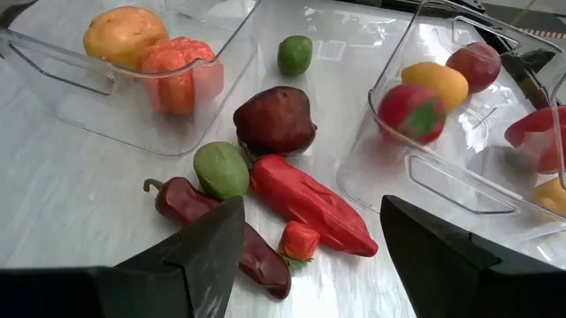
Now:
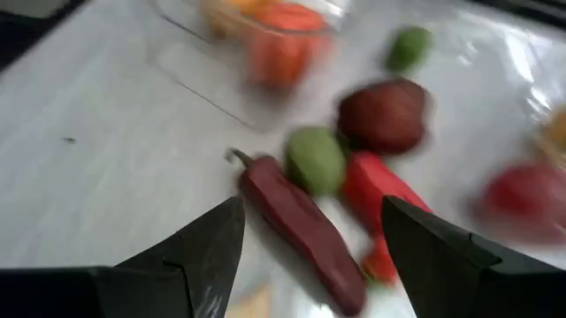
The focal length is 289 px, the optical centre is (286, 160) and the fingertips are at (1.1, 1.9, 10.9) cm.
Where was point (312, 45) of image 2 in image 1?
[199, 76]
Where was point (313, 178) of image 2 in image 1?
[222, 188]
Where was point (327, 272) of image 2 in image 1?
[251, 265]
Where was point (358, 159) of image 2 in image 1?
[262, 162]
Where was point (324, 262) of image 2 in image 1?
[246, 258]
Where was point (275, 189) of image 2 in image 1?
[189, 205]
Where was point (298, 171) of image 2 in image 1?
[208, 185]
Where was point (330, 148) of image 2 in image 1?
[234, 158]
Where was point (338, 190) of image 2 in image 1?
[249, 193]
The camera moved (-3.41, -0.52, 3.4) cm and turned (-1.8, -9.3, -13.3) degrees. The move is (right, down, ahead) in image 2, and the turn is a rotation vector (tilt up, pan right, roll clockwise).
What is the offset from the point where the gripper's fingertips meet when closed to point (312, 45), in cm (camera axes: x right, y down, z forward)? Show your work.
Match in image 1: (199, 76)
Lens distortion: small
With the camera's turn undone = (199, 76) rotated by (1.8, 9.3, 13.3) degrees = (269, 57)
Disparity in x = 269 − 312 = -43 px
Pixels from centre = 269 − 286 = -17 px
Depth = (focal length × move right − pixels from centre × move ahead) ÷ disparity = (289 × (-3.41) − (-17) × 3.4) ÷ (-43) = (-985.49 − (-57.8)) ÷ (-43) = -927.69 ÷ (-43) = 21.6 cm
Right of the camera = (x − centre x) × depth ÷ focal length = (312 − 286) × 21.6 ÷ 289 = 1.9 cm
Down from the camera = (y − centre y) × depth ÷ focal length = (45 − 160) × 21.6 ÷ 289 = -8.6 cm
From the fingertips = (right, down, depth) − fingertips = (1.9, -8.6, 21.6) − (1.1, 1.9, 10.9) = (0.8, -10.5, 10.7) cm
If I closed now, would that point be between the fingertips? no
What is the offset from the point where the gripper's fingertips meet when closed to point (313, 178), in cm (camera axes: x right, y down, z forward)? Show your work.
Match in image 1: (222, 188)
Lens distortion: small
With the camera's turn undone = (222, 188) rotated by (1.8, 9.3, 13.3) degrees = (266, 169)
Disparity in x = 266 − 313 = -47 px
Pixels from centre = 266 − 286 = -20 px
Depth = (focal length × move right − pixels from centre × move ahead) ÷ disparity = (289 × (-3.41) − (-20) × 3.4) ÷ (-47) = (-985.49 − (-68)) ÷ (-47) = -917.49 ÷ (-47) = 19.5 cm
Right of the camera = (x − centre x) × depth ÷ focal length = (313 − 286) × 19.5 ÷ 289 = 1.8 cm
Down from the camera = (y − centre y) × depth ÷ focal length = (178 − 160) × 19.5 ÷ 289 = 1.2 cm
From the fingertips = (right, down, depth) − fingertips = (1.8, 1.2, 19.5) − (1.1, 1.9, 10.9) = (0.7, -0.7, 8.6) cm
If I closed now, would that point be between the fingertips? no
